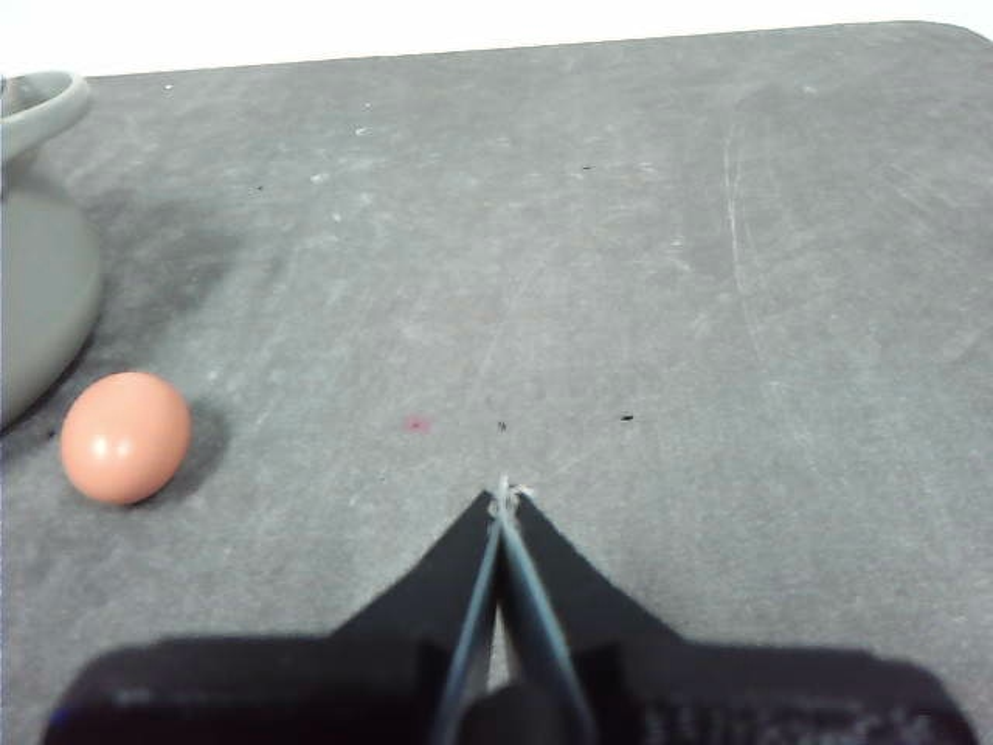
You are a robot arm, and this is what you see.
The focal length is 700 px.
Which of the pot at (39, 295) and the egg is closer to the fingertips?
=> the egg
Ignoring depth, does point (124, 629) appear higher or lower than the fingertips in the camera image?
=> lower
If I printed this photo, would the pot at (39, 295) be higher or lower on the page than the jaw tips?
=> higher
